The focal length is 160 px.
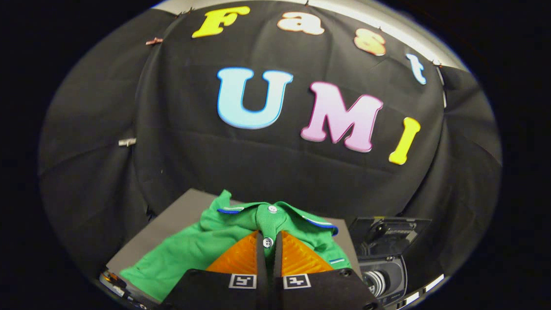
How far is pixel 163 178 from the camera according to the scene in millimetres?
796

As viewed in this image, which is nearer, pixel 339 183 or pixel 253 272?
pixel 253 272

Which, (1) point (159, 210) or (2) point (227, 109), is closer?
(2) point (227, 109)

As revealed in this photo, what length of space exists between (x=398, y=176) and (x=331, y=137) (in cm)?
51.6

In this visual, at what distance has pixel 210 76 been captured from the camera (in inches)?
24.21

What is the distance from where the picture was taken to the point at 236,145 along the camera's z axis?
2.376 ft

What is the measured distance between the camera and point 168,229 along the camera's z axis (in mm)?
198

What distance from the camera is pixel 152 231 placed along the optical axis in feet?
0.582

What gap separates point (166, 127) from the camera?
70.1 cm

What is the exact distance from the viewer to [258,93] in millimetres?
645

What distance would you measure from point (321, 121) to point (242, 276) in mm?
699

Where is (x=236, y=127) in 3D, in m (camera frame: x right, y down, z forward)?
(-0.175, -0.142, 0.697)

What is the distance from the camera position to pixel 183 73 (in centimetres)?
60.1

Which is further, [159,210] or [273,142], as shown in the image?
[159,210]

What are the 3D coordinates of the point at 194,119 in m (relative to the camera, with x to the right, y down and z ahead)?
(-0.384, -0.207, 0.685)

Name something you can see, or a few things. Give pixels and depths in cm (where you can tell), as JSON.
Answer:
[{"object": "grey tabletop", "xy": [165, 227], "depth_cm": 20.0}, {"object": "small dark washing machine", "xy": [388, 280]}, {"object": "green polo shirt", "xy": [190, 249]}]

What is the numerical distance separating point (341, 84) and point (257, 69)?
375 millimetres

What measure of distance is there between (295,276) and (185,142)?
827 millimetres
